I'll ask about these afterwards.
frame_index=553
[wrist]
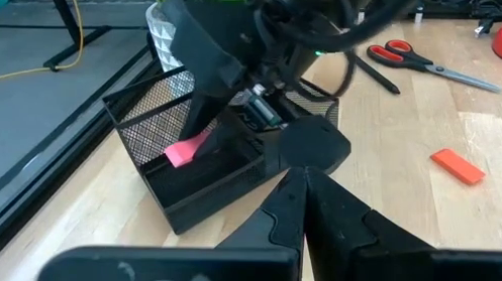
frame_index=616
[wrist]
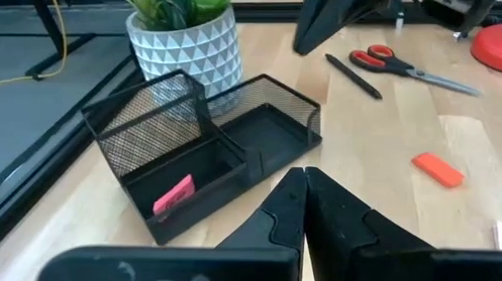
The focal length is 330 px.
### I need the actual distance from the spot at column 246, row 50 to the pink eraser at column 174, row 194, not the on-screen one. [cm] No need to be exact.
35 cm

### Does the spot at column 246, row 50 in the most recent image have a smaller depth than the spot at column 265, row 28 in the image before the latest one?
no

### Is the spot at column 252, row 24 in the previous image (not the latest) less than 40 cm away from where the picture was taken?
yes

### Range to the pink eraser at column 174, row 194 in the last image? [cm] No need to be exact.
32 cm

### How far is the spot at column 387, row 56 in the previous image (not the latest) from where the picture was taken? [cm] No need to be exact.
49 cm

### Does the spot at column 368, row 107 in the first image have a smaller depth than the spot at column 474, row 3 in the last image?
no

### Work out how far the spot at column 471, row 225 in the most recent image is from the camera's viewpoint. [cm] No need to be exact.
27 cm

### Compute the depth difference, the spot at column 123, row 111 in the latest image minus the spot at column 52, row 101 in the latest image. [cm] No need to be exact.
-190 cm

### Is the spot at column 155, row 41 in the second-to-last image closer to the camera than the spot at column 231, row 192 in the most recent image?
no

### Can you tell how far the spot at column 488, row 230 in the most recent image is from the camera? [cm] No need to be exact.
27 cm

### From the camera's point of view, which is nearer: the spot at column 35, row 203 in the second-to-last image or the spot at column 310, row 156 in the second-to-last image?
the spot at column 310, row 156 in the second-to-last image

